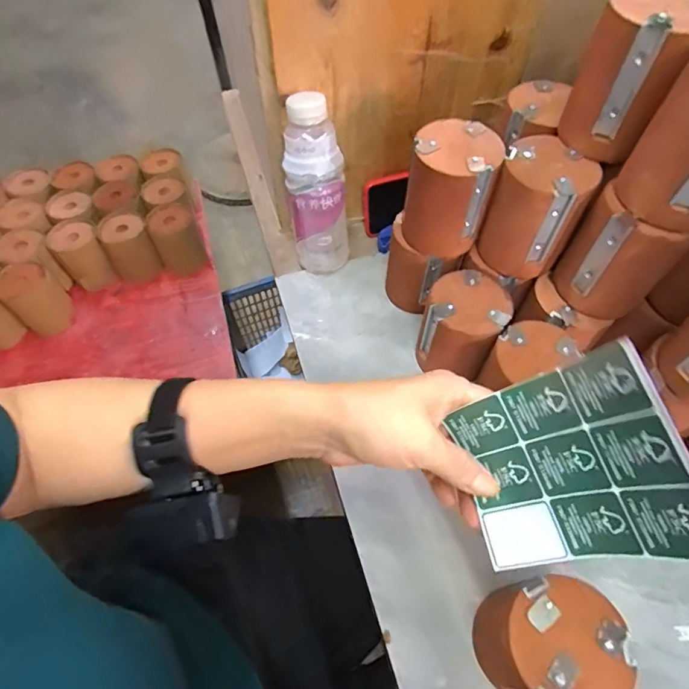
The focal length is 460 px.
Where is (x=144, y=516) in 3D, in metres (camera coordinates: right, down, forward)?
(-0.131, 0.113, 0.303)

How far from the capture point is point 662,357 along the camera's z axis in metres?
0.398

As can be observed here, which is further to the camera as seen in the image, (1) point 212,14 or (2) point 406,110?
(1) point 212,14

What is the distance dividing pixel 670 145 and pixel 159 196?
0.832m

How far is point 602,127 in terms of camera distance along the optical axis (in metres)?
0.373

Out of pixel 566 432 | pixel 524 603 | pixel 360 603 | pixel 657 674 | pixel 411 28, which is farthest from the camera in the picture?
pixel 360 603

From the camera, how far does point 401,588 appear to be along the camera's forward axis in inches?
15.73

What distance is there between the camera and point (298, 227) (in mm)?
543

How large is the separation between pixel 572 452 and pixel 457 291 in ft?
0.714

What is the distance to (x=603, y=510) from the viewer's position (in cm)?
24.9

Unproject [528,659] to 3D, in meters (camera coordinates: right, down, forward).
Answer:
(0.115, 0.198, 0.291)

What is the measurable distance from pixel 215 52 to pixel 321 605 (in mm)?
1648

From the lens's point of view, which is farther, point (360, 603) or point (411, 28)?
point (360, 603)

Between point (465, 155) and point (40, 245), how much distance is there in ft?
2.473

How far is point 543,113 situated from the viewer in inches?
16.90

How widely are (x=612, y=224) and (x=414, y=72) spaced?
0.267 meters

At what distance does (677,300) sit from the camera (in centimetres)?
40.8

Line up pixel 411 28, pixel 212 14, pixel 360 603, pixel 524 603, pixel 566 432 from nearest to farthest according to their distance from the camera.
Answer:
1. pixel 566 432
2. pixel 524 603
3. pixel 411 28
4. pixel 360 603
5. pixel 212 14

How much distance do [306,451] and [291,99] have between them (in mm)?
352

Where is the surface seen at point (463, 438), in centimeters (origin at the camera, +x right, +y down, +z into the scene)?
(8.0, 6.3, 31.2)

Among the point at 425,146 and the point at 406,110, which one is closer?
the point at 425,146

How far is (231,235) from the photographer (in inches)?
60.00

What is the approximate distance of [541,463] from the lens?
0.275 m
